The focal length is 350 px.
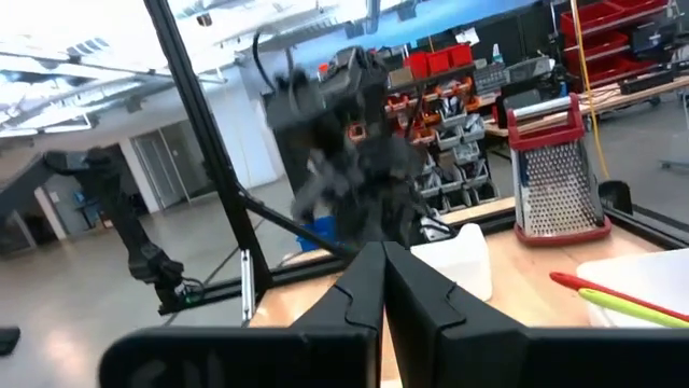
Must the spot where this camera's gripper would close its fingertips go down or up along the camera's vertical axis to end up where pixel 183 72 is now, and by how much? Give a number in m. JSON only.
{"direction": "up", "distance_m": 0.267}

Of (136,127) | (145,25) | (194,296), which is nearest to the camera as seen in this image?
(194,296)

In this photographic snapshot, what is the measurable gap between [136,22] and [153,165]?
2018mm

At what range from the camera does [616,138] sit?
12.321ft

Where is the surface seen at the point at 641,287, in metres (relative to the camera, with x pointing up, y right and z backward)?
(-0.106, 0.349, -0.408)

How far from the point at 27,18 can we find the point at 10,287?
3.64m

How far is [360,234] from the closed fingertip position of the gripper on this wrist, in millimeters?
240

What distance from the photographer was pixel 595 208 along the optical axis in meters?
0.61

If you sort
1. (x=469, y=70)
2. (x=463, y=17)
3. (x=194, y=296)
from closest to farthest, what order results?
(x=194, y=296) → (x=469, y=70) → (x=463, y=17)

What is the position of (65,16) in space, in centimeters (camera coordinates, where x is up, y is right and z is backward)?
(188.1, -292.7, -360.8)

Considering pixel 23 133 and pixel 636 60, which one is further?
pixel 23 133

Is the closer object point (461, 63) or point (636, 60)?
point (461, 63)

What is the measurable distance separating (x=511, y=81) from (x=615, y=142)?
243.5 centimetres

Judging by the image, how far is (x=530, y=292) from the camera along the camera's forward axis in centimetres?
52.8

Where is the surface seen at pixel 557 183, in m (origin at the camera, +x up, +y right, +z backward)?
(0.024, 0.372, -0.610)

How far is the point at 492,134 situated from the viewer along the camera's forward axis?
2286 mm

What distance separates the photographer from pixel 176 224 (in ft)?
16.74

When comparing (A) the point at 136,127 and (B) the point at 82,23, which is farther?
(A) the point at 136,127

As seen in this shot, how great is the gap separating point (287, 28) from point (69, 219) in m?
4.25

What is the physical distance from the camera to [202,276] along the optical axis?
3.23 metres

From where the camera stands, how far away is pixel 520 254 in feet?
2.09

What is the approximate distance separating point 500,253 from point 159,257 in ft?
2.47

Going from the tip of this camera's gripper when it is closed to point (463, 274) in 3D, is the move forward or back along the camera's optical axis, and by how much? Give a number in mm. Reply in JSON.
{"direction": "forward", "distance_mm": 416}

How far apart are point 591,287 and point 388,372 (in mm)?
264

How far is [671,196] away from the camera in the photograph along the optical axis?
231.1cm

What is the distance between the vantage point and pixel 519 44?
14.663ft

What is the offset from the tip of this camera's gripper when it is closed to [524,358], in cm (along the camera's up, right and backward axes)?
(0.2, 0.8, 7.4)
